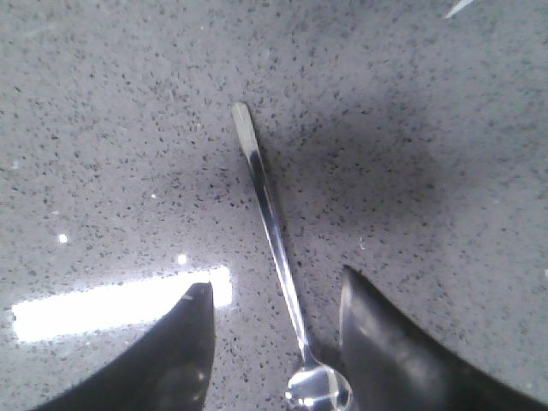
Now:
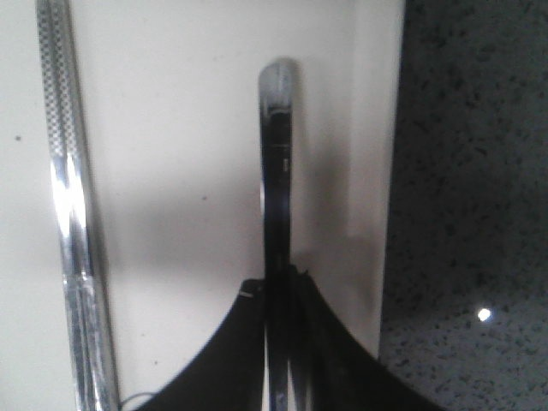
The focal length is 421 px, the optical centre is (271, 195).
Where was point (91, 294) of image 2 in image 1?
out of view
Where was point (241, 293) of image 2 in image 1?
on the gripper
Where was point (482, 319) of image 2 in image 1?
[21, 341]
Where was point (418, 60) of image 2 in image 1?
out of view
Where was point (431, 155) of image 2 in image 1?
out of view
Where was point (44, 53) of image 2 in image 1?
out of view
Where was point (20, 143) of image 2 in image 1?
out of view
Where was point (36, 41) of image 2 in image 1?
out of view
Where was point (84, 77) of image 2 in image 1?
out of view
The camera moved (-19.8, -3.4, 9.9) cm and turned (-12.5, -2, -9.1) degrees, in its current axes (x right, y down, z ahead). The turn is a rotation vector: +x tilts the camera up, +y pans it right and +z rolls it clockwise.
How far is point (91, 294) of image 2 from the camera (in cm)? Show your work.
Same point in image 1: out of view, so can't triangulate
Estimated depth ≈ 13.3 cm
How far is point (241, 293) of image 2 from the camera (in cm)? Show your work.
Same point in image 1: it moves with the camera, so can't triangulate
Estimated depth ≈ 10.4 cm
